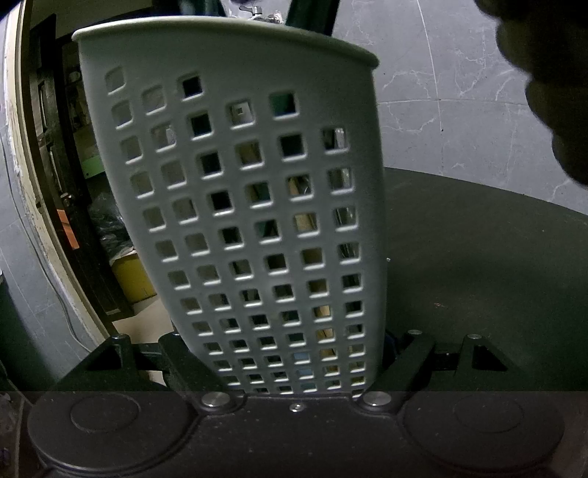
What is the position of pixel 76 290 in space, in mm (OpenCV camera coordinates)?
(-727, 123, 697)

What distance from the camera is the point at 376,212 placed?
7.0 cm

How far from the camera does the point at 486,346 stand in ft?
0.25

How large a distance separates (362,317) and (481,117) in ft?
1.48

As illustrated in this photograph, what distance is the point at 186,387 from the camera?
0.218ft

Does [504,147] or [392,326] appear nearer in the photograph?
[392,326]

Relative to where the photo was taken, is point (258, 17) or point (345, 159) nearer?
point (345, 159)

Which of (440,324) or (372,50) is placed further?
(372,50)

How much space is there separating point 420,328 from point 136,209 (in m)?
0.17

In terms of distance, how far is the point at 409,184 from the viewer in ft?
1.42

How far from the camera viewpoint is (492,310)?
157 mm

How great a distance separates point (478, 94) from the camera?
12.57 inches

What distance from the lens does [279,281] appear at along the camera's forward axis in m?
0.08

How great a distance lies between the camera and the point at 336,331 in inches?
3.38

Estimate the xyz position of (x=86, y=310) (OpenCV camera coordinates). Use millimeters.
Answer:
(-707, 191, 721)

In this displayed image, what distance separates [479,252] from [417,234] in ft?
0.24

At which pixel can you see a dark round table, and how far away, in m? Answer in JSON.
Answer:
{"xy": [478, 279], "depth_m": 0.189}

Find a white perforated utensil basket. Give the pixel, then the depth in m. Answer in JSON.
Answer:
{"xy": [235, 177], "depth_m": 0.063}

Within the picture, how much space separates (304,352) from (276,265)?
3.4 cm
